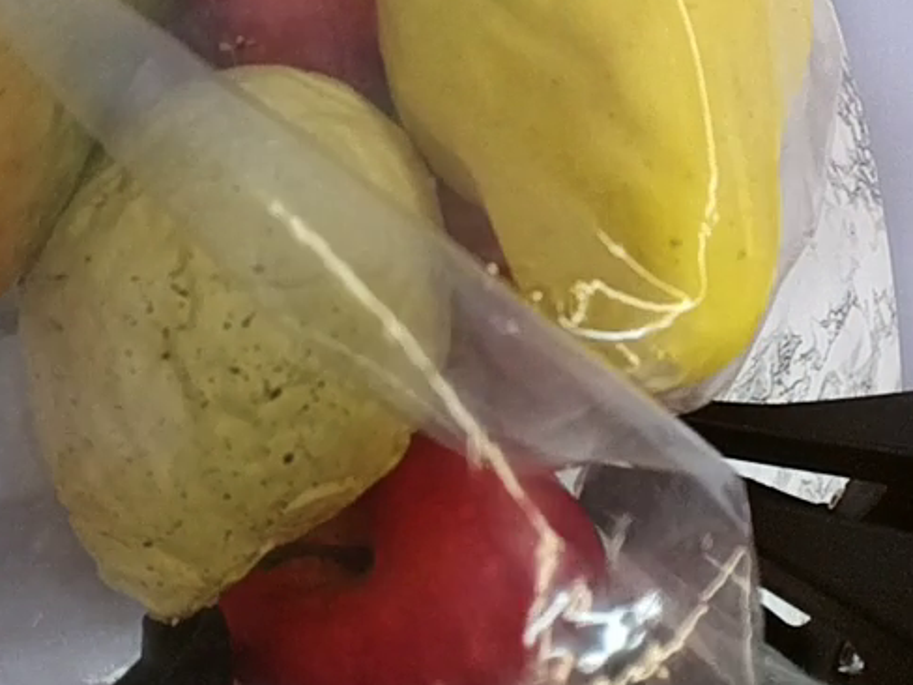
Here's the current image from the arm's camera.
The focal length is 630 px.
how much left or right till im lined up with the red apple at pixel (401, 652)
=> Left: 0.2 cm.
